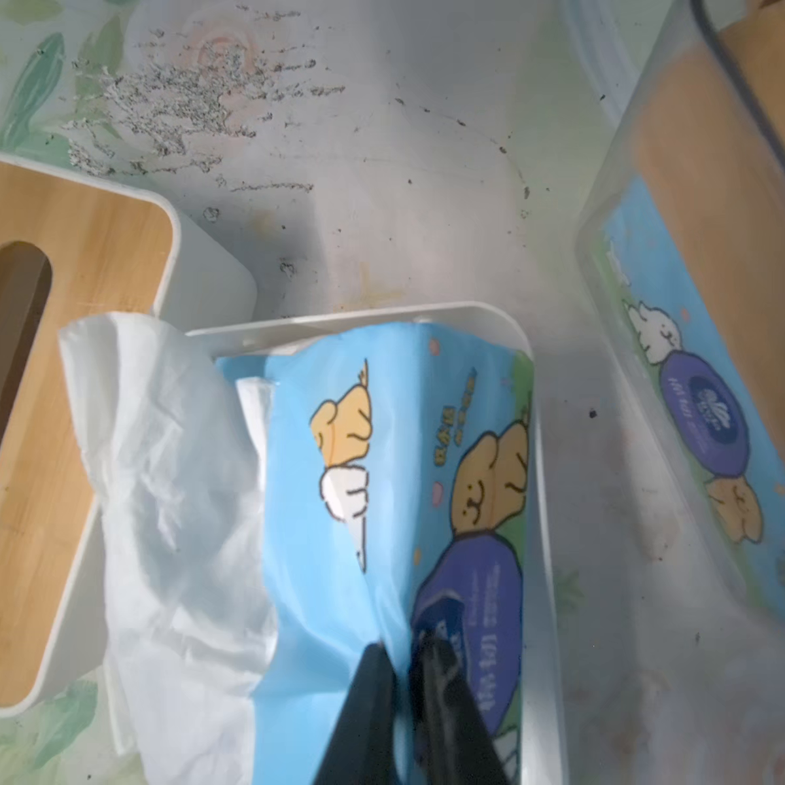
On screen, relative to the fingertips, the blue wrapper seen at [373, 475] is higher.
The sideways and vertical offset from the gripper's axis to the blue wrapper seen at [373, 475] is 0.005 m to the left and 0.035 m up.
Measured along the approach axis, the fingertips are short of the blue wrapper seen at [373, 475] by 0.013 m.
